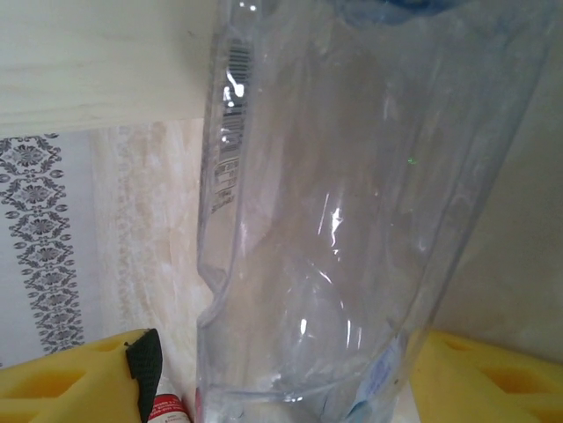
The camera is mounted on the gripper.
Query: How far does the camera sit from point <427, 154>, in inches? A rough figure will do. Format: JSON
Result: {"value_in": 3}
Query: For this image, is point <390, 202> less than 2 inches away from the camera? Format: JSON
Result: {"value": false}
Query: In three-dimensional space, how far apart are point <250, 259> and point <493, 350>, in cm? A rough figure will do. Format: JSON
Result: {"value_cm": 11}
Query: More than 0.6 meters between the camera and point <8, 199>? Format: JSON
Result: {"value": false}
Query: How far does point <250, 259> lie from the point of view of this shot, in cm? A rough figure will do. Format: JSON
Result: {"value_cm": 17}
